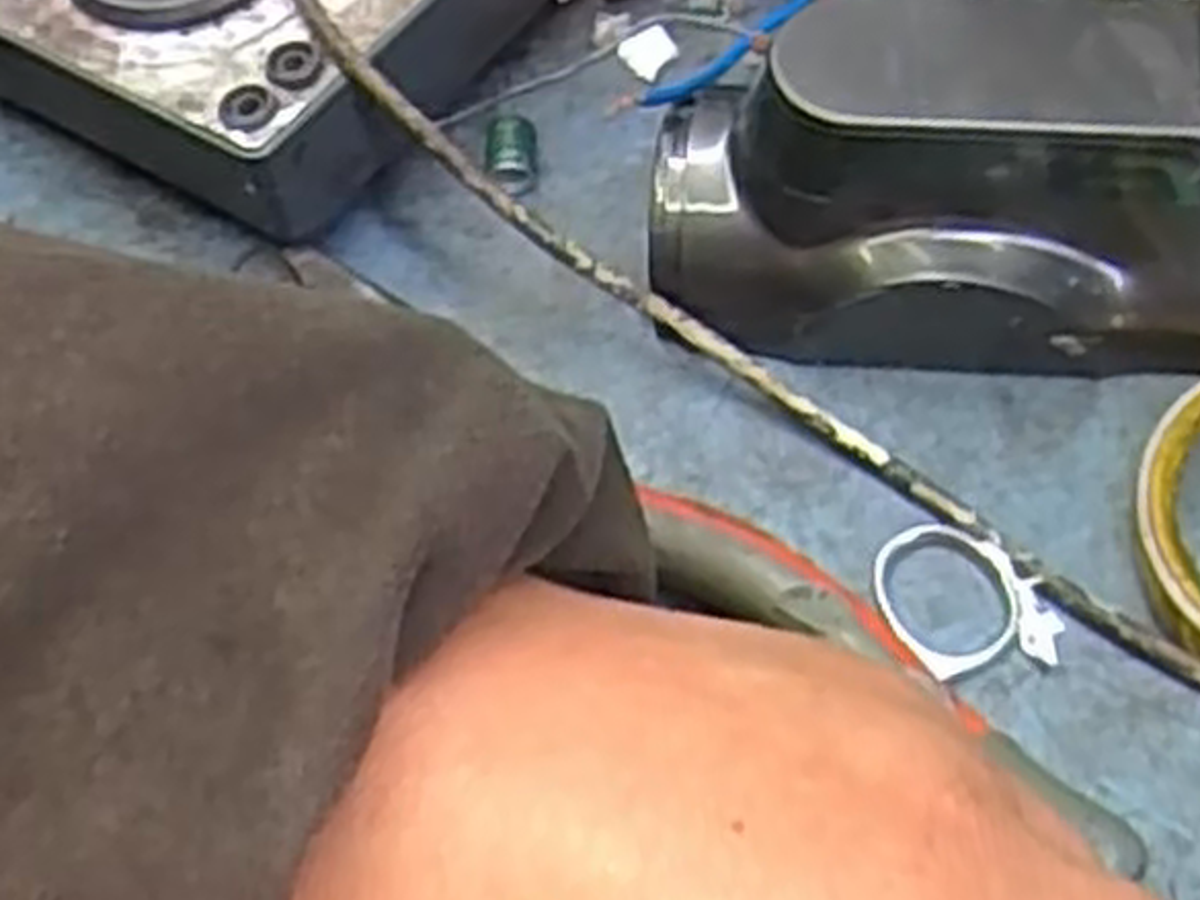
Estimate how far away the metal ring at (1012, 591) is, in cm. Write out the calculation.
Edges: (874, 606), (1051, 606)
Actual span ≈ 3.1 cm
Apparent span = 1051 − 874 = 177 px
Focal length ≈ 1610 px
Distance = focal length × actual span ÷ apparent span = 1610 × 3.1 ÷ 177 = 28.2 cm
